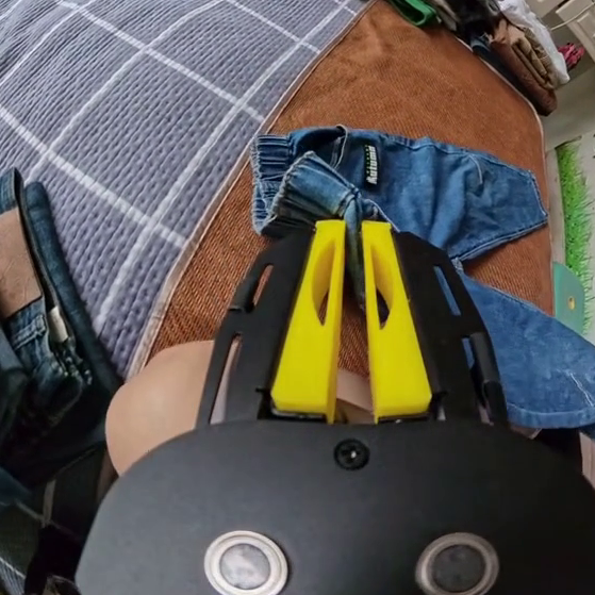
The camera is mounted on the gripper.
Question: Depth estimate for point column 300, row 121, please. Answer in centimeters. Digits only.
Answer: 38.7

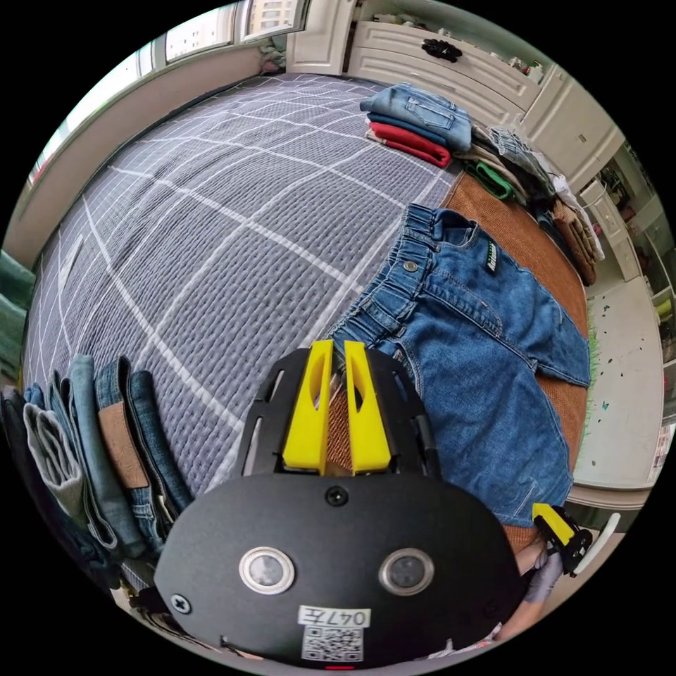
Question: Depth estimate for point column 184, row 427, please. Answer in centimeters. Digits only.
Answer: 16.9

